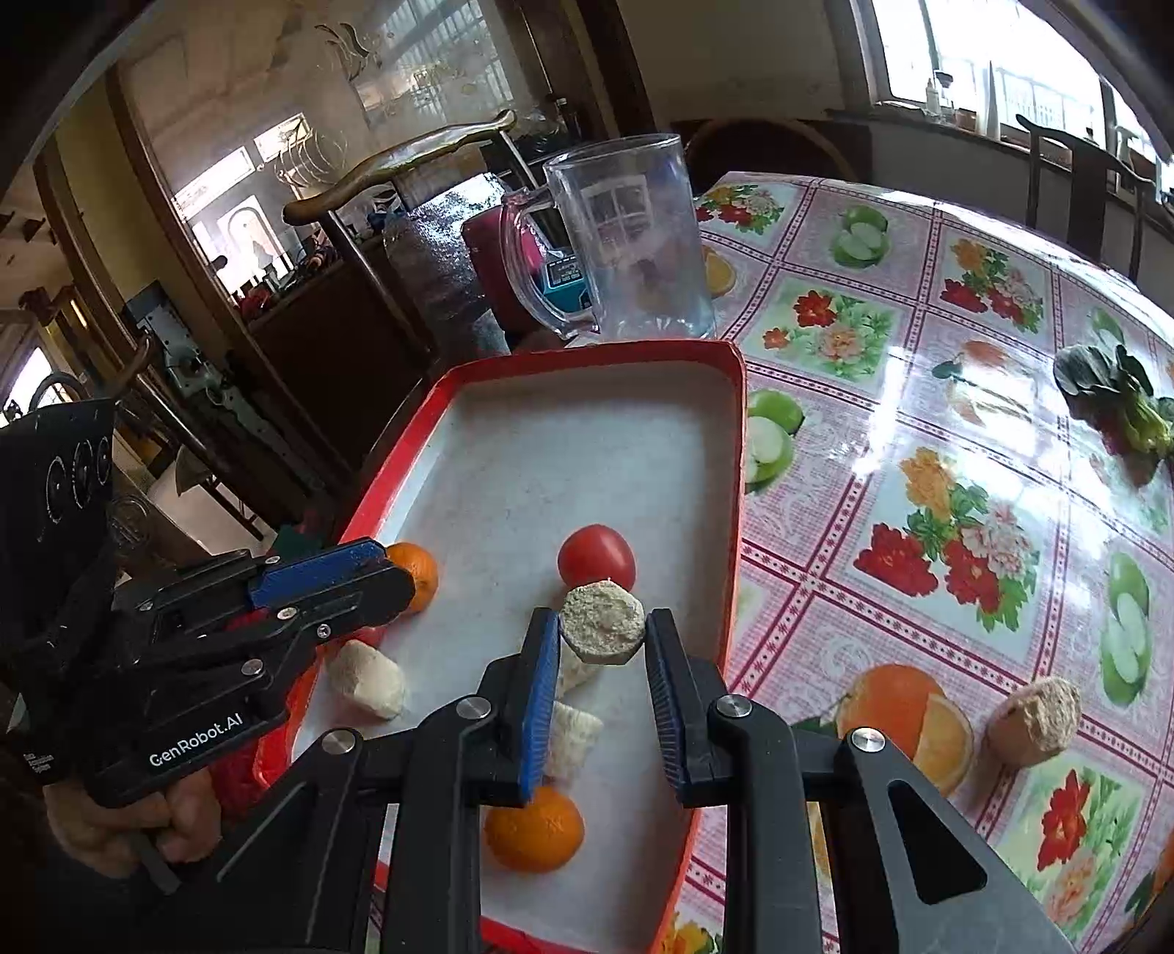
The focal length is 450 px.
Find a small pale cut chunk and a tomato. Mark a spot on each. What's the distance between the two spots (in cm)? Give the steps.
Small pale cut chunk: pixel (365, 677), depth ≈ 17.0 cm
Tomato: pixel (593, 555), depth ≈ 18.2 cm
Difference in the image plane ≈ 11.5 cm
Depth difference = 18.2 − 17.0 = 1.2 cm
Distance = √(difference in the image plane² + depth difference²) = √(11.5² + 1.2²) = 11.6 cm
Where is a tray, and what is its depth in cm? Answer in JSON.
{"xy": [523, 448], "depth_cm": 27.2}
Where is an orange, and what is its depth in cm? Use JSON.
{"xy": [536, 839], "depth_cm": 11.6}
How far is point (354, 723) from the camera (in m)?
0.186
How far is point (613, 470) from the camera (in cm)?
24.2
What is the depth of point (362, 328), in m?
0.920
